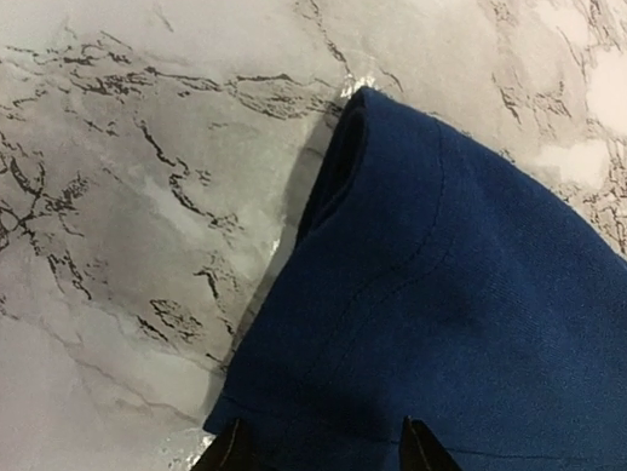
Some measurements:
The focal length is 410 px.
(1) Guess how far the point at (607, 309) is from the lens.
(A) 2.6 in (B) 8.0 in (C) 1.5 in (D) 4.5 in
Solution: D
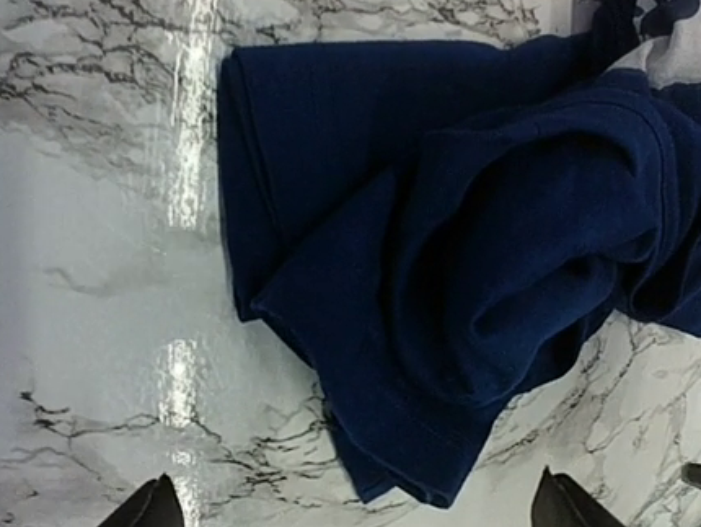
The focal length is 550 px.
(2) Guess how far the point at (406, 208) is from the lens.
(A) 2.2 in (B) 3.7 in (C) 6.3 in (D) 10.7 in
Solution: C
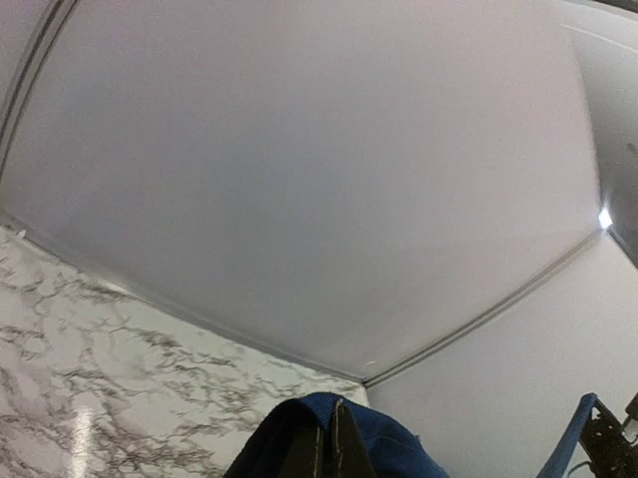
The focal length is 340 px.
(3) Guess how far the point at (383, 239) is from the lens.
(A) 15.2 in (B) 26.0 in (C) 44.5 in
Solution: B
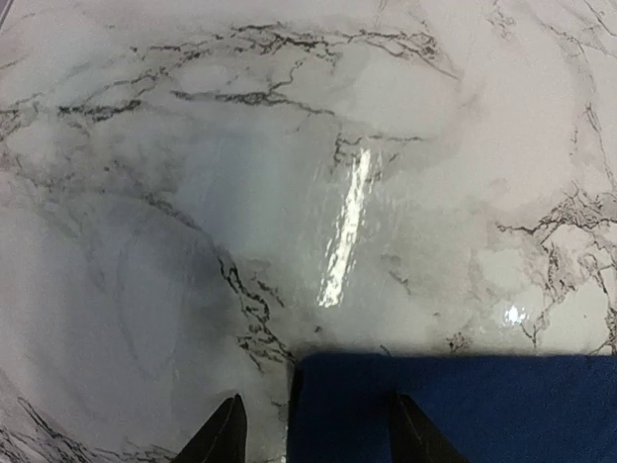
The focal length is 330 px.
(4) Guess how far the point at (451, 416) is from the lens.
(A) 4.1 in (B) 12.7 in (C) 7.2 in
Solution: A
